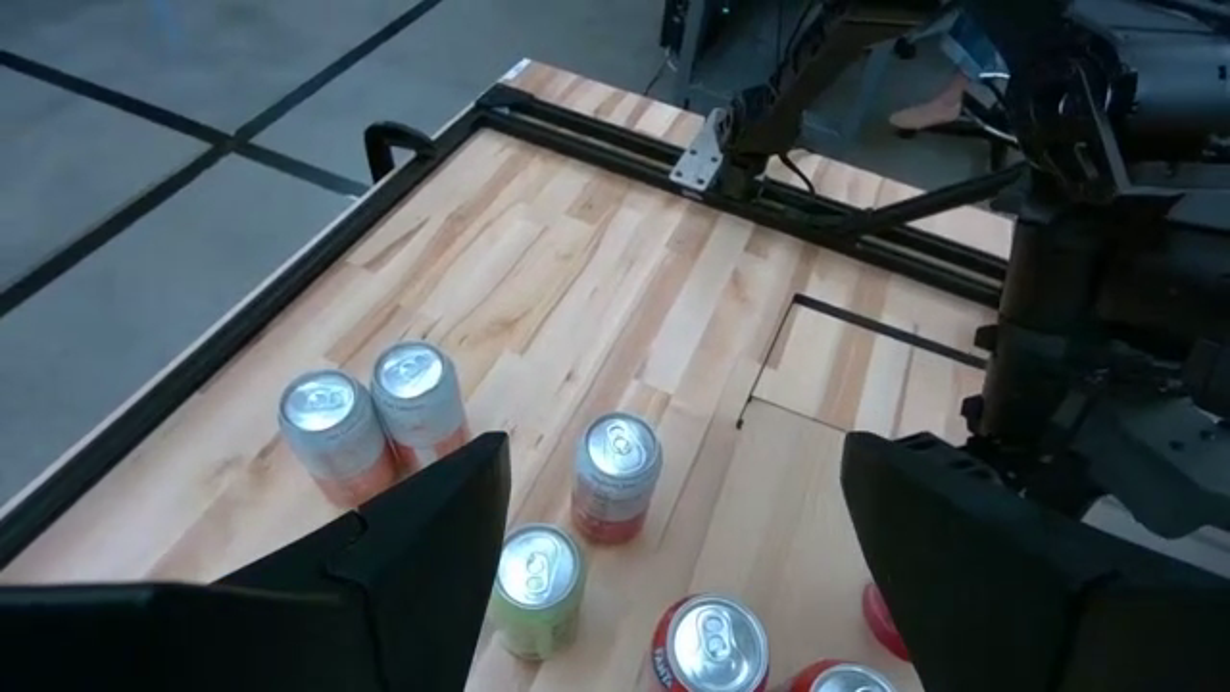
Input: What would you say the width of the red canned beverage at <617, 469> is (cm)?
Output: 5.9 cm
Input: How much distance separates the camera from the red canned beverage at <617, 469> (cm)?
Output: 44.5 cm
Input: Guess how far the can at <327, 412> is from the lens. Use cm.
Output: 44.1 cm
